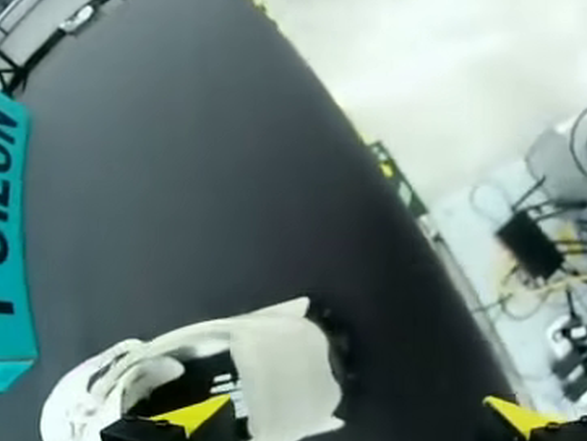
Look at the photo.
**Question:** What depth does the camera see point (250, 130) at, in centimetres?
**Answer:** 29.2 centimetres

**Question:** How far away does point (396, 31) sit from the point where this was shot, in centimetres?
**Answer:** 124.5 centimetres

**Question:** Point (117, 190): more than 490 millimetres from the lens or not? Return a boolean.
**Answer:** false

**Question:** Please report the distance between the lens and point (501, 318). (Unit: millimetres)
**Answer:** 748 millimetres

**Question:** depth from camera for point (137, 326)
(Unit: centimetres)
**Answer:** 26.1 centimetres

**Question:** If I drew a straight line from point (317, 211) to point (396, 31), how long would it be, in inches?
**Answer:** 52.4 inches

